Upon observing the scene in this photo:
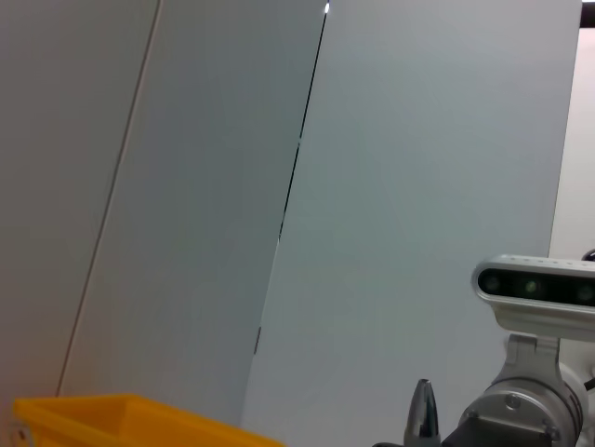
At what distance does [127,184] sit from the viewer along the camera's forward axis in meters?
0.584

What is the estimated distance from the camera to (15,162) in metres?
0.461

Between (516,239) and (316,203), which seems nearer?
(516,239)

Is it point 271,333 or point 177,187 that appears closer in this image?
point 177,187

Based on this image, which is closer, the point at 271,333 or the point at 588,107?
the point at 271,333

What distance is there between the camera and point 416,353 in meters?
0.812

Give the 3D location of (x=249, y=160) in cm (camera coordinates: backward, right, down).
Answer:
(-80.9, -5.9, -9.3)

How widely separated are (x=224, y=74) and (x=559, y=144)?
1.577ft

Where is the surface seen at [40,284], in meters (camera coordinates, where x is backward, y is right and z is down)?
(-0.499, -0.219, 0.051)

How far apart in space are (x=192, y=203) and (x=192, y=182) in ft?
0.087

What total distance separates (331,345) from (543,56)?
53.5cm

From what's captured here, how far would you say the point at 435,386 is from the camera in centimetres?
79.2

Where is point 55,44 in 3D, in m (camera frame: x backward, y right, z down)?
(-0.483, -0.199, -0.153)

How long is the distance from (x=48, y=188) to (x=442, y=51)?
0.658m

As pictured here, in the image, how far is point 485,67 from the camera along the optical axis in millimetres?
876

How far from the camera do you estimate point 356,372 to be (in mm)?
835

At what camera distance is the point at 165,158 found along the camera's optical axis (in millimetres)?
635

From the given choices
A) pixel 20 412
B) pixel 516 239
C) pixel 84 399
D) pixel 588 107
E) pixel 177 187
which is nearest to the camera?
pixel 20 412

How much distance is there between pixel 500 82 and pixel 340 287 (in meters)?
0.393

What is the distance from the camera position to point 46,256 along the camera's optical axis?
502 millimetres

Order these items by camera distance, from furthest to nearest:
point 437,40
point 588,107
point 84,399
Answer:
point 588,107
point 437,40
point 84,399

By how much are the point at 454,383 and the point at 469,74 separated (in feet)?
1.519

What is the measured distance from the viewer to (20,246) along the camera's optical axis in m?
0.476
